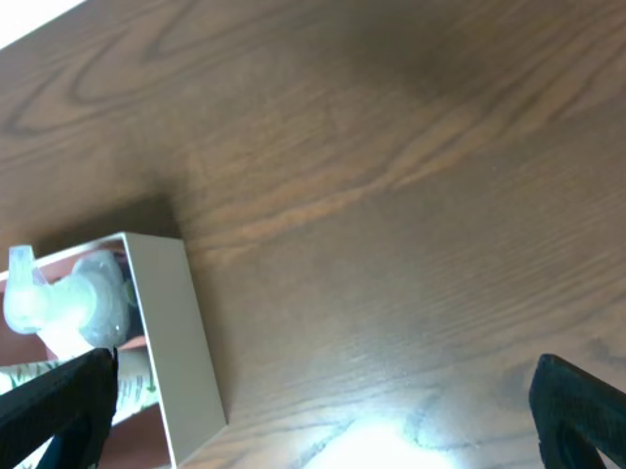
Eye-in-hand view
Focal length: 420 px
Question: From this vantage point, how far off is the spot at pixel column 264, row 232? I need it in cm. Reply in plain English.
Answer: Along the camera's viewing axis, the spot at pixel column 264, row 232 is 41.4 cm out.

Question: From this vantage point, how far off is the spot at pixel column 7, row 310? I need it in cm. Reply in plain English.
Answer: Along the camera's viewing axis, the spot at pixel column 7, row 310 is 27.2 cm out.

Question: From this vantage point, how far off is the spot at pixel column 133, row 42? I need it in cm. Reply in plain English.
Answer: Along the camera's viewing axis, the spot at pixel column 133, row 42 is 47.0 cm out.

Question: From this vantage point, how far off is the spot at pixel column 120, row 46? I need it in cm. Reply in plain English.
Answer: Along the camera's viewing axis, the spot at pixel column 120, row 46 is 47.4 cm out.

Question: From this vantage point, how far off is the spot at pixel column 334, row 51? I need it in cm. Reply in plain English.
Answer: Along the camera's viewing axis, the spot at pixel column 334, row 51 is 41.2 cm out.

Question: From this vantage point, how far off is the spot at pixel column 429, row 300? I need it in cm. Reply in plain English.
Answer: Along the camera's viewing axis, the spot at pixel column 429, row 300 is 37.1 cm out.

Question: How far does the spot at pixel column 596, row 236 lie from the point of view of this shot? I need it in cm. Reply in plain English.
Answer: In this image, the depth of the spot at pixel column 596, row 236 is roughly 34.2 cm.

